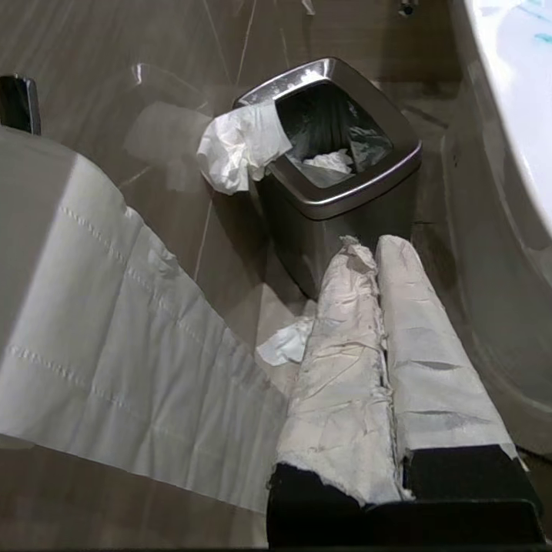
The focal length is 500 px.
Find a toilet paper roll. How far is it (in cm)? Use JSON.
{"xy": [38, 333], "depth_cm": 16.2}
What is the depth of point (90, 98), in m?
0.34
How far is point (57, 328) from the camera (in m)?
0.17
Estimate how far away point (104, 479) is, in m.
0.38
